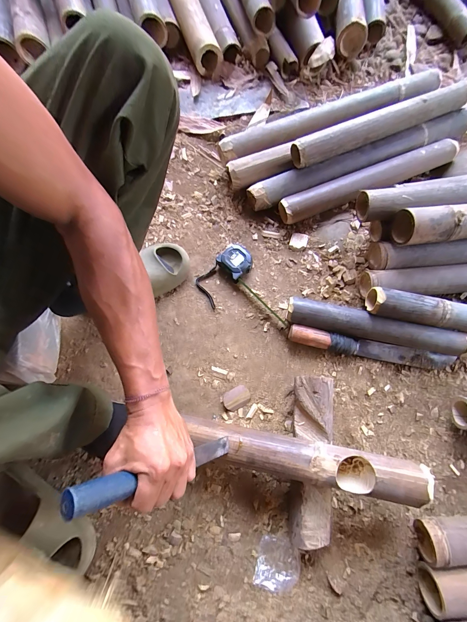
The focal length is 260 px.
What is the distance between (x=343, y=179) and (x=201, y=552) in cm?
79.7

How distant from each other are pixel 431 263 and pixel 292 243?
299mm

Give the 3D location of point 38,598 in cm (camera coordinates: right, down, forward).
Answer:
(-17.1, 25.9, 24.4)

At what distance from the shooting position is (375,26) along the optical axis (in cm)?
71.6

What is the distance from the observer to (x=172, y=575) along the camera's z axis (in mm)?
437

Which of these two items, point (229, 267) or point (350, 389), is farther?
point (229, 267)

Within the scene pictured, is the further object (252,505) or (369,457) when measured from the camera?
(252,505)

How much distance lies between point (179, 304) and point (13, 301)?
0.269 m

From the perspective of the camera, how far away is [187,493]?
0.473m

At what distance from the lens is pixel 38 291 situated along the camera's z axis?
444 millimetres

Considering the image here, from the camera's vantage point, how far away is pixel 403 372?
19.93 inches

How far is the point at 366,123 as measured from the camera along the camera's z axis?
1.861 feet

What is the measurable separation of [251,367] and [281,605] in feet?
1.308

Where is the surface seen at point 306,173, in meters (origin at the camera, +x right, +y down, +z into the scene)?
(0.175, -0.311, 0.602)

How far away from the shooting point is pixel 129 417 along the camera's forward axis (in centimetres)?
31.3

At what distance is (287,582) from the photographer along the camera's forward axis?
1.324 ft

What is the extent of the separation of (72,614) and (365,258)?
68.5 cm

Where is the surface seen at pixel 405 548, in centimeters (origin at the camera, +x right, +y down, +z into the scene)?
(29.4, 40.7, 39.5)

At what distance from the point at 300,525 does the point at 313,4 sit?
1092mm

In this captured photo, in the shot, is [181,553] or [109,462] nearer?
[109,462]

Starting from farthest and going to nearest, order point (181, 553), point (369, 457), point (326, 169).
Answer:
point (326, 169), point (181, 553), point (369, 457)

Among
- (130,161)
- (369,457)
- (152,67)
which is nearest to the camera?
(152,67)

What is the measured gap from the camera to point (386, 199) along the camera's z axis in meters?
0.486
